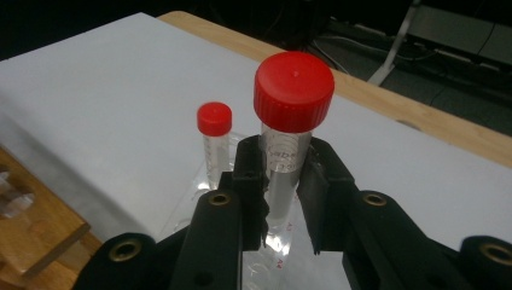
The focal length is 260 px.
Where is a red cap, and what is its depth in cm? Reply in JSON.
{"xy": [214, 111], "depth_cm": 15.5}
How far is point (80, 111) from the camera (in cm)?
33.5
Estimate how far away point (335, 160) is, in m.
0.08
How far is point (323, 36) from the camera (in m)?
1.89
